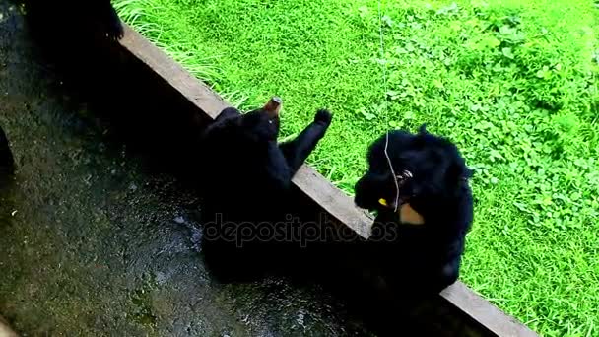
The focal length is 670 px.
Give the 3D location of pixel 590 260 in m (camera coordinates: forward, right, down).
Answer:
(4.58, 1.98, 0.63)

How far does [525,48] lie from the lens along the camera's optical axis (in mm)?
5445

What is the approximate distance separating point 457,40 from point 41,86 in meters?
3.33

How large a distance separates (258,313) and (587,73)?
329cm

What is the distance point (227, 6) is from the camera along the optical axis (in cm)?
559

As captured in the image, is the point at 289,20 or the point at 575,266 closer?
the point at 575,266

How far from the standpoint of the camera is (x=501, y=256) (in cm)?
452

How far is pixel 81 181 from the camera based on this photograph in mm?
4762

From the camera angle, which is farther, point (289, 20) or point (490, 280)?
point (289, 20)

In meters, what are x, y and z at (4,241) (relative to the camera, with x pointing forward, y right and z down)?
(4.44, -1.94, 0.48)

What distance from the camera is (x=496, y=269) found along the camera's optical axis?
4449mm

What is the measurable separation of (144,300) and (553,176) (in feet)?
9.87

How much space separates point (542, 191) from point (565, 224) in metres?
0.28

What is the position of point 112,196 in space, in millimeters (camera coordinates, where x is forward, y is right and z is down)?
(4719, -1306, 196)

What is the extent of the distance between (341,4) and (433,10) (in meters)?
0.79

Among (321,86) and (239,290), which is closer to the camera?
(239,290)

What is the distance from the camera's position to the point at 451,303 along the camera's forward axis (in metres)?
3.82

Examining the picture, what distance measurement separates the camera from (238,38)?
5438 millimetres

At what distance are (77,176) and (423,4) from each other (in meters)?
3.17

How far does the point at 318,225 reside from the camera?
427cm

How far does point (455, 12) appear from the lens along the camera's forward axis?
5.76 metres
